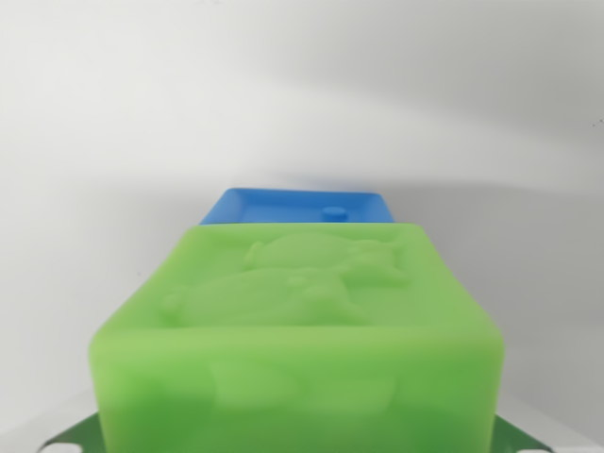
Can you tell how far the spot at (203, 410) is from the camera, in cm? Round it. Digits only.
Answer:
7
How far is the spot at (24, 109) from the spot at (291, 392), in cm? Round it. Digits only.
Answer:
14
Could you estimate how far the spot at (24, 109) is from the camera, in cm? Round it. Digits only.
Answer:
16
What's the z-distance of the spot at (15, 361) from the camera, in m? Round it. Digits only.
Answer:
0.19
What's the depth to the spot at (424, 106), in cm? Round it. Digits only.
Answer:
16
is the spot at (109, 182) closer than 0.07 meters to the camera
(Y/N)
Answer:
N
